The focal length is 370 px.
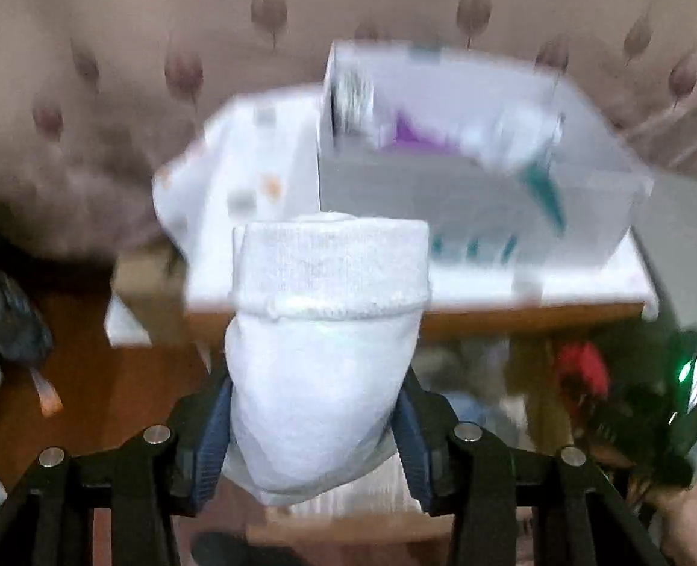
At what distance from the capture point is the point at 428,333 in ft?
0.993

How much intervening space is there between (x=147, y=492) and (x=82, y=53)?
1.960 ft

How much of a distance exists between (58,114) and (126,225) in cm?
26.9

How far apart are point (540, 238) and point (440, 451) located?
26.6 cm

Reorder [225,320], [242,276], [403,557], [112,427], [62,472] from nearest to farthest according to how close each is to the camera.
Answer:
[62,472] < [242,276] < [225,320] < [403,557] < [112,427]

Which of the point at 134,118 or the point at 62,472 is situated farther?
the point at 134,118

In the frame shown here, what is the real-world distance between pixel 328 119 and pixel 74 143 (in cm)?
53.6

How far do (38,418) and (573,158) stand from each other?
1.163 m

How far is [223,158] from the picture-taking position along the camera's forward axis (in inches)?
16.07

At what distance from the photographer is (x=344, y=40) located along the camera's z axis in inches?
18.12

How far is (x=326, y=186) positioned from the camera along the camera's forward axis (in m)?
0.260

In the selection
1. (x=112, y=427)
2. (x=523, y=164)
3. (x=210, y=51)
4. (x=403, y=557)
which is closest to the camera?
(x=523, y=164)

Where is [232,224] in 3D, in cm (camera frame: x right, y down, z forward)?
(-11.2, -5.6, 34.4)

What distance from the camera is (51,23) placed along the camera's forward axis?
301 millimetres

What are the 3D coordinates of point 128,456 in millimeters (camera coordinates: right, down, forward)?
(-47, 39, 64)

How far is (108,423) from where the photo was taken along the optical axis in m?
0.658

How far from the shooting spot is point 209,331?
29.0 centimetres

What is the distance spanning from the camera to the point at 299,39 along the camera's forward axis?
454mm

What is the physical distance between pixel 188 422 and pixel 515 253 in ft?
0.982

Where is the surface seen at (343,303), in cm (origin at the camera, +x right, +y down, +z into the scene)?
(-0.1, 0.5, 8.7)

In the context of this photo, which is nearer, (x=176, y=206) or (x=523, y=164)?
(x=523, y=164)

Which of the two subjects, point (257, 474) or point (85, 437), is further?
point (85, 437)

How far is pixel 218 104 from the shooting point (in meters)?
0.517
